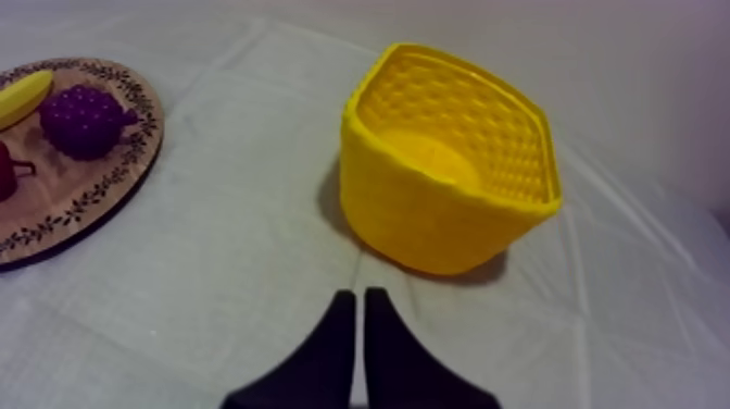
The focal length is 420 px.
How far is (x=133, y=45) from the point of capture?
0.45 meters

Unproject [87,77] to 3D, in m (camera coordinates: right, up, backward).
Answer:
(-0.325, 0.144, -0.377)

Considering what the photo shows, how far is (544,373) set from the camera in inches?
12.27

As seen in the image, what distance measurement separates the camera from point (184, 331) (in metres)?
0.25

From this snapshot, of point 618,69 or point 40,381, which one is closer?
point 40,381

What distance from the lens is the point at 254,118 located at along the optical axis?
41.9 centimetres

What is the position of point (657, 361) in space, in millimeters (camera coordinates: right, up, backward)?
(300, -167, -357)

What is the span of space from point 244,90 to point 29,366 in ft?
1.17

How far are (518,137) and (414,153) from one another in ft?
0.38

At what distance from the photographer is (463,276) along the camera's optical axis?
0.36 metres

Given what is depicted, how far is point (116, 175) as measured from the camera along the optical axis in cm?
30.2

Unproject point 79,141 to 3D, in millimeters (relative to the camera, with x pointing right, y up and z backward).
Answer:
(-255, 55, -294)

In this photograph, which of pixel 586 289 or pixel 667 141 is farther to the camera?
pixel 667 141

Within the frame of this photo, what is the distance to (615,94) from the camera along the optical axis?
1.948 ft

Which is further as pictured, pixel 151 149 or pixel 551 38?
pixel 551 38

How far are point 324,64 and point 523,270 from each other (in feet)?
1.18

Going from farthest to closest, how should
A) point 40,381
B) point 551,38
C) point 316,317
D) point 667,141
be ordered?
1. point 667,141
2. point 551,38
3. point 316,317
4. point 40,381

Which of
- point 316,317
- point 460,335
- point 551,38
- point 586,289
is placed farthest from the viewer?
point 551,38

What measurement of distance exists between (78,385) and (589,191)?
597mm

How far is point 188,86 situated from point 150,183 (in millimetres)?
154

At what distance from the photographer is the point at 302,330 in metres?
0.28

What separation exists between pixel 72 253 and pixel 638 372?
511 millimetres

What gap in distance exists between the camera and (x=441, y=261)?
0.33m
